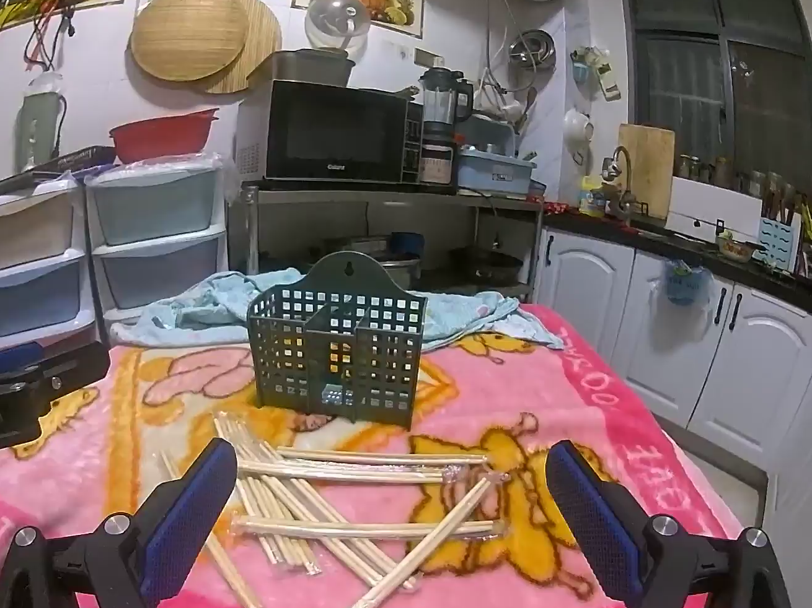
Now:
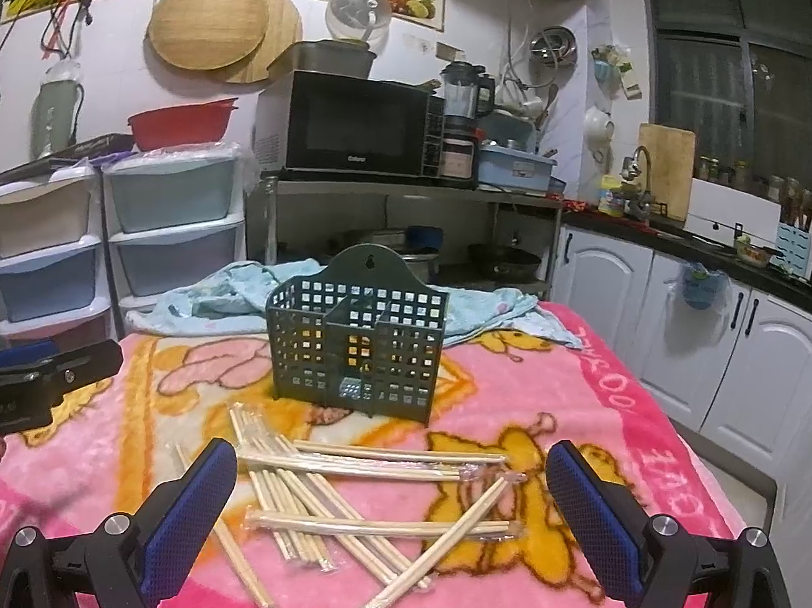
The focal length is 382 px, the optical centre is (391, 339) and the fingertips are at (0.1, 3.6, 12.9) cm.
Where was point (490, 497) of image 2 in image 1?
[473, 497]
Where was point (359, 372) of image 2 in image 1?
[340, 378]
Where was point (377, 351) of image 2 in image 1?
[358, 357]
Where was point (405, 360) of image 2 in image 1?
[386, 364]
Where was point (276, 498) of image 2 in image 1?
[261, 503]
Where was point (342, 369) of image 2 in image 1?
[324, 376]
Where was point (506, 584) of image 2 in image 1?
[492, 583]
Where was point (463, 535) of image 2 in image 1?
[447, 535]
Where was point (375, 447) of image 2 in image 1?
[358, 451]
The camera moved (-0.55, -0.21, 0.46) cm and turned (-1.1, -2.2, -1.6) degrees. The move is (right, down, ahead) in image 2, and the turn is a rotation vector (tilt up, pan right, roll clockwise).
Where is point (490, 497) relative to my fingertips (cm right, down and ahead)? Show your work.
In image 1: (473, 497)
Lens distortion: too large to triangulate
Depth ≈ 27.9 cm
Right of the camera ≈ 7.9 cm
Down from the camera ≈ 12.6 cm
From the fingertips = (right, down, depth) - fingertips = (7.9, 12.6, 27.9) - (0.1, 3.6, 12.9) = (7.8, 9.0, 15.0) cm
Would closing now pinch that exact spot? no
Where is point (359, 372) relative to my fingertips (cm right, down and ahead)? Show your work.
In image 1: (340, 378)
Lens distortion: small
Without the rotation = (340, 378) rotated by (1.1, 2.2, 1.6) degrees = (354, 369)
Shift in x = 354 - 359 = -5 px, too small to triangulate
Depth ≈ 38.9 cm
Right of the camera = (x - centre x) * depth / focal length = (359 - 391) * 38.9 / 382 = -3.3 cm
Down from the camera = (y - centre y) * depth / focal length = (372 - 339) * 38.9 / 382 = 3.4 cm
From the fingertips = (right, down, depth) - fingertips = (-3.3, 3.4, 38.9) - (0.1, 3.6, 12.9) = (-3.4, -0.2, 26.0) cm
Would closing now pinch that exact spot? no
